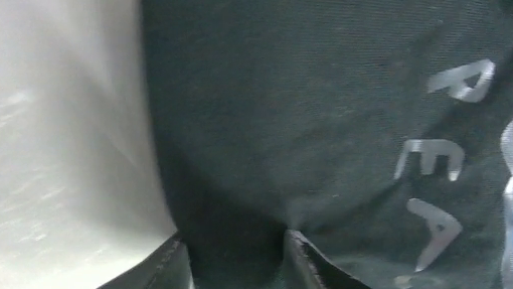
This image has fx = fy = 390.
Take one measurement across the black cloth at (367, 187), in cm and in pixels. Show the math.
Actual span ≈ 12.4 cm
Edges: (173, 215), (506, 168)
Span in the image = √((506 - 173)² + (215 - 168)²) = 336 px
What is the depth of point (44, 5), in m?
0.098
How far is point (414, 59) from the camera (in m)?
0.124
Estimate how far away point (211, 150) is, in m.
0.122
